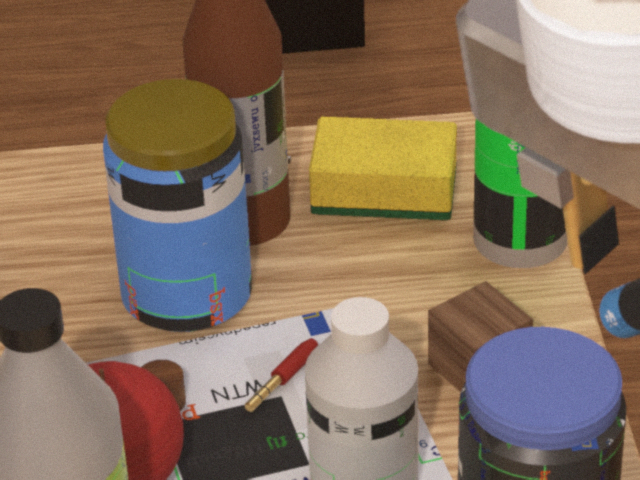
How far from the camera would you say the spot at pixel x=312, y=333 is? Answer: 1.25 m
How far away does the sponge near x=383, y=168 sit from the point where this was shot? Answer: 1.31 m
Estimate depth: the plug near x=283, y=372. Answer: 1.21 m
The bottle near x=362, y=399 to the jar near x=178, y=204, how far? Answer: 0.18 m
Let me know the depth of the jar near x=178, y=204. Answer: 1.18 m
